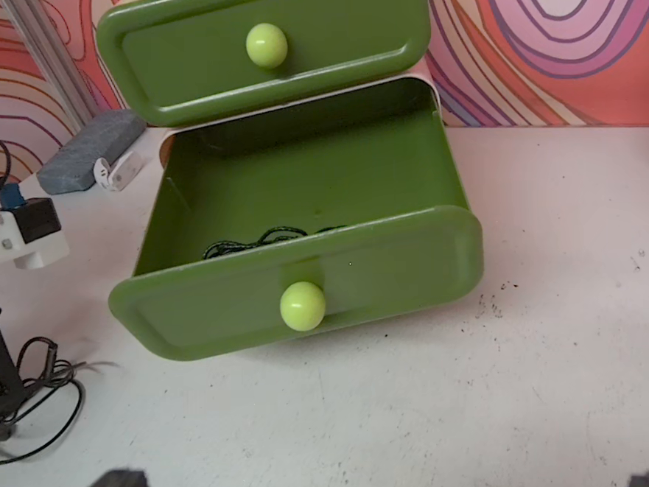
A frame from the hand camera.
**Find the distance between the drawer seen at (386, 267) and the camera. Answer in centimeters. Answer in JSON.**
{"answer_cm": 27.1}

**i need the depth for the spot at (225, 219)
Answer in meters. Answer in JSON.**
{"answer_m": 0.388}

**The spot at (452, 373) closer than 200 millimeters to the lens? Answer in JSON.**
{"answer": false}

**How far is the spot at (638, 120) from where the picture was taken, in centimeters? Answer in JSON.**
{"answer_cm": 48.1}

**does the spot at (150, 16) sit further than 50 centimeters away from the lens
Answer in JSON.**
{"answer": false}

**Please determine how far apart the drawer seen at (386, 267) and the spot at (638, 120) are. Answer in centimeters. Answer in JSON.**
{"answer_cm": 39.1}

